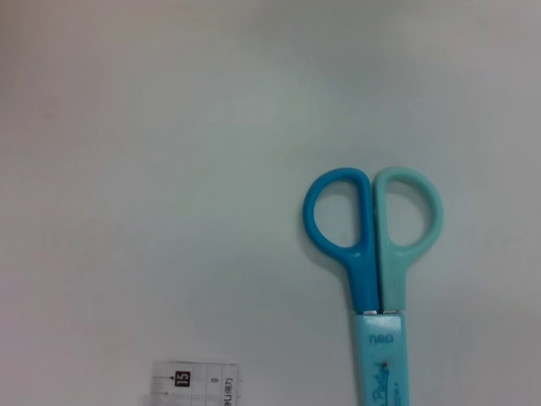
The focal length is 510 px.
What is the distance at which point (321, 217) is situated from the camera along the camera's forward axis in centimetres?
20.0

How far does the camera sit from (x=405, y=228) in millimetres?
200

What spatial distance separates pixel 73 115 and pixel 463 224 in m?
0.158

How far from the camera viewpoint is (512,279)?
0.198 meters

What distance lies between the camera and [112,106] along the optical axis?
204mm

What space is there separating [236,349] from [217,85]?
103 mm

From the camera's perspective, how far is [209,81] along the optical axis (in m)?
0.207

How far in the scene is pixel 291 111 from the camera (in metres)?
0.206

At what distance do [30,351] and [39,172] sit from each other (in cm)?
6.6

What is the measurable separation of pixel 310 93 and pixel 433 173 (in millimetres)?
58

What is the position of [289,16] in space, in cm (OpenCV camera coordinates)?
(1.0, -7.8, 21.3)

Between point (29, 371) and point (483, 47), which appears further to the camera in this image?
point (483, 47)

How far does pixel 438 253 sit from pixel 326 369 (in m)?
0.061

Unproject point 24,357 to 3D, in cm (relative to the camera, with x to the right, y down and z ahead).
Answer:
(-8.6, 5.5, 18.7)

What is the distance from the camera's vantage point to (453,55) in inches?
8.38

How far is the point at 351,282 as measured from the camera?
193mm

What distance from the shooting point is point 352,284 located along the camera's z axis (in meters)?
0.192

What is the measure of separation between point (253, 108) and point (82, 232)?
8.1cm

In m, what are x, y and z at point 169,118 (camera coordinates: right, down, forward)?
(-0.038, -0.034, 0.204)
